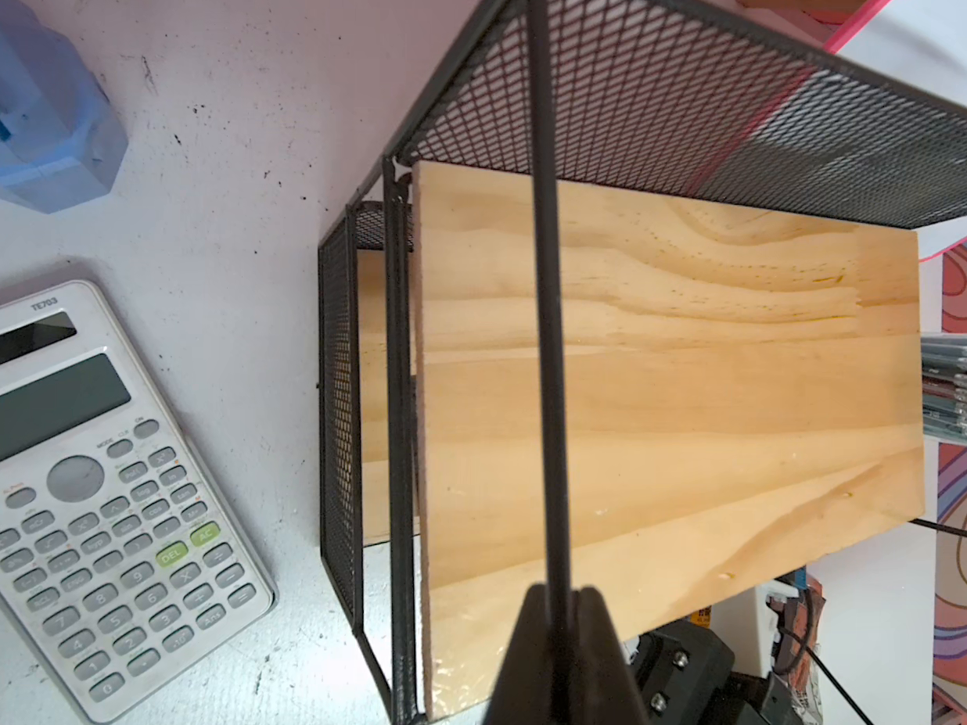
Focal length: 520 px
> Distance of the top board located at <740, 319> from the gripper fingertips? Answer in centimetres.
Around 14.7 centimetres.
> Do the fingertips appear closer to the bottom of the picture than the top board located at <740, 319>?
Yes.
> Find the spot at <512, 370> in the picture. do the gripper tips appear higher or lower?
Lower.
